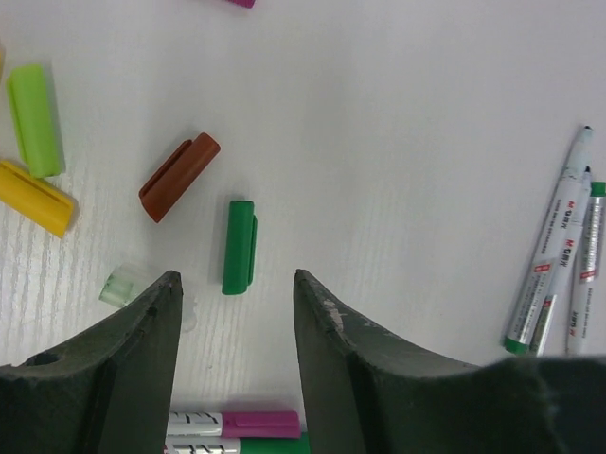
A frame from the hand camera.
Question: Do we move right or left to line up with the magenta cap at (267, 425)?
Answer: It's right for the magenta cap at (267, 425).

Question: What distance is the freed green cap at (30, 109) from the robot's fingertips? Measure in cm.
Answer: 10.1cm.

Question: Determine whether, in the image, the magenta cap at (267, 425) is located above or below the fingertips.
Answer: In the image, the magenta cap at (267, 425) is below the fingertips.

